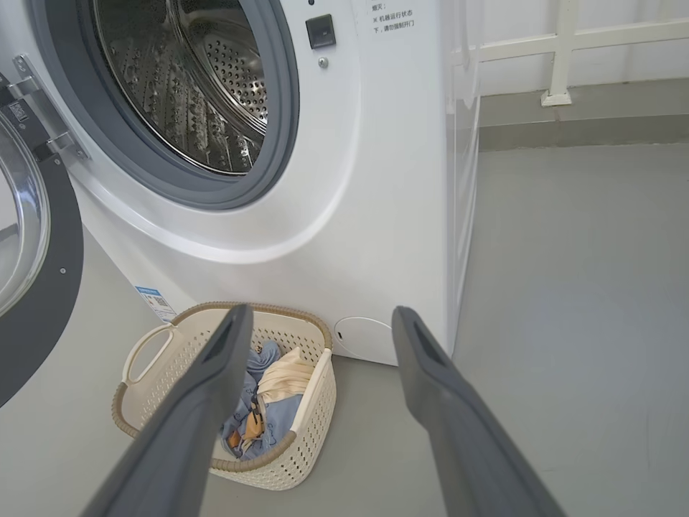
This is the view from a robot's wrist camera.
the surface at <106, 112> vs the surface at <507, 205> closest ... The surface at <106, 112>
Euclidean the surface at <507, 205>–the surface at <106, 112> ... 76.5 centimetres
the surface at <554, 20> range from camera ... 87.1 centimetres
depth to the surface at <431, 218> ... 33.9 centimetres
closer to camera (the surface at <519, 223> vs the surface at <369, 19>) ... The surface at <369, 19>
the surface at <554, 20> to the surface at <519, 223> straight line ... 53.3 centimetres
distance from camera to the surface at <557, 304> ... 58.4 centimetres
